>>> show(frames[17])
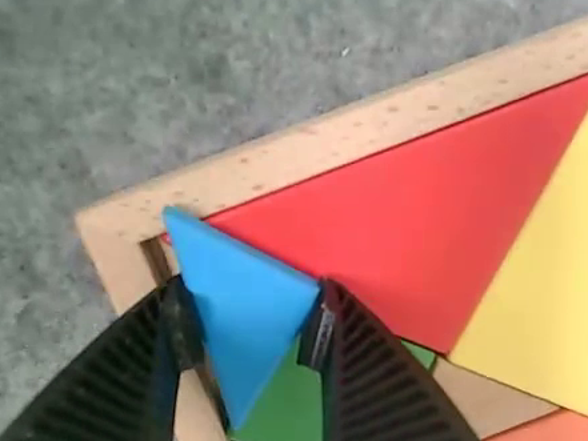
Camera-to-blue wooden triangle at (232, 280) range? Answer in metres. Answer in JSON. {"estimate_m": 0.124}
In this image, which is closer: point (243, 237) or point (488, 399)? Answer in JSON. {"estimate": "point (243, 237)"}
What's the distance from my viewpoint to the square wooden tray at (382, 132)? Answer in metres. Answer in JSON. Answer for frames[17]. {"estimate_m": 0.131}
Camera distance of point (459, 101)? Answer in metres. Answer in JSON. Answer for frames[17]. {"estimate_m": 0.132}
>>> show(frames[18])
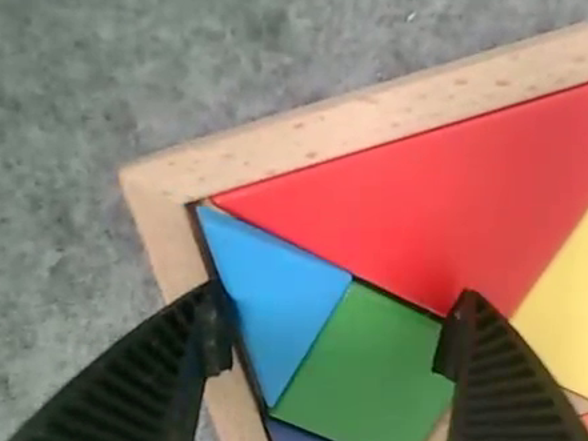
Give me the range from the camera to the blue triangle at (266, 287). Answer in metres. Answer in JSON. {"estimate_m": 0.130}
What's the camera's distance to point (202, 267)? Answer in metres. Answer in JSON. {"estimate_m": 0.128}
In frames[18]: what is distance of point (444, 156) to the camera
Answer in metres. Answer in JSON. {"estimate_m": 0.128}
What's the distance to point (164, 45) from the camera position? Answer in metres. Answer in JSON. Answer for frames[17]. {"estimate_m": 0.131}
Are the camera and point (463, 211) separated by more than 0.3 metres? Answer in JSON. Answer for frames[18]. {"estimate": false}
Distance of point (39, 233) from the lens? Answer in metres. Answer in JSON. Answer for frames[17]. {"estimate_m": 0.130}
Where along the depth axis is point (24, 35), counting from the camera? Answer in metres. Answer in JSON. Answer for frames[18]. {"estimate_m": 0.119}
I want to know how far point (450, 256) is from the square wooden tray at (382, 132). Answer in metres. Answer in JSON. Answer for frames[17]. {"estimate_m": 0.033}
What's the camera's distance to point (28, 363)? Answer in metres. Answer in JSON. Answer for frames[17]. {"estimate_m": 0.133}
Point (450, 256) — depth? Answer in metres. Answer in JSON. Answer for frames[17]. {"estimate_m": 0.140}
